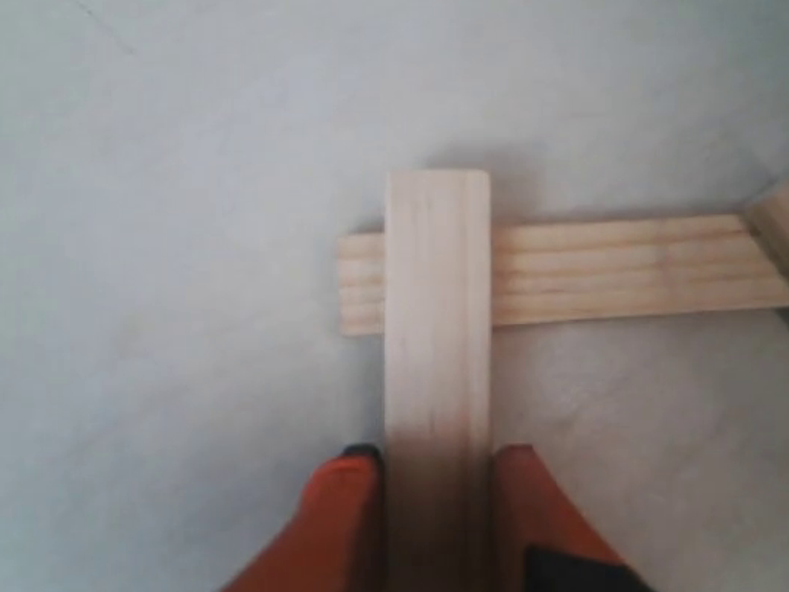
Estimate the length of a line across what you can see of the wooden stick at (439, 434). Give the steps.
Actual size ≈ 1.6 cm
Edge pixels: (386, 433), (489, 436)
Size in the image = √((489 - 386)² + (436 - 433)²) = 103 px
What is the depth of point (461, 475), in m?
0.103
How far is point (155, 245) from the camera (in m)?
0.133
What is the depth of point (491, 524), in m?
0.091
